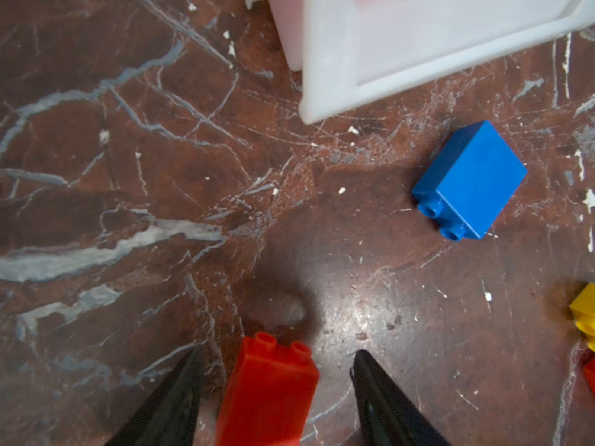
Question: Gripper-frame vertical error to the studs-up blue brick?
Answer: Up 0.052 m.

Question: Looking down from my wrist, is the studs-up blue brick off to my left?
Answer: Nope.

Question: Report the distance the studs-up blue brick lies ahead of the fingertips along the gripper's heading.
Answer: 0.042 m.

